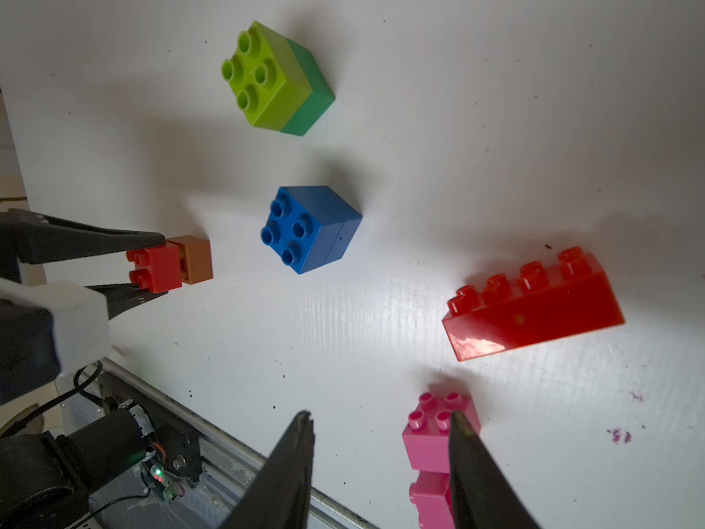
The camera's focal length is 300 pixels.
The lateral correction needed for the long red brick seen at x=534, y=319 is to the right.
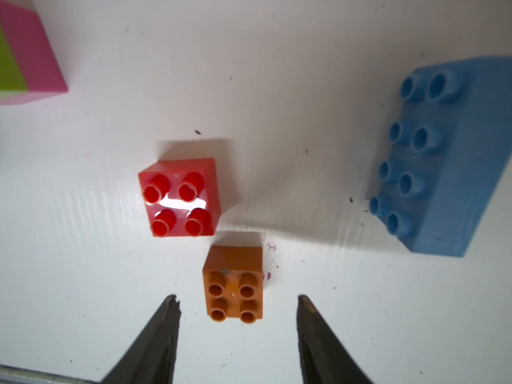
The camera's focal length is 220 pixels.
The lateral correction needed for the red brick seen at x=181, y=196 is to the left.
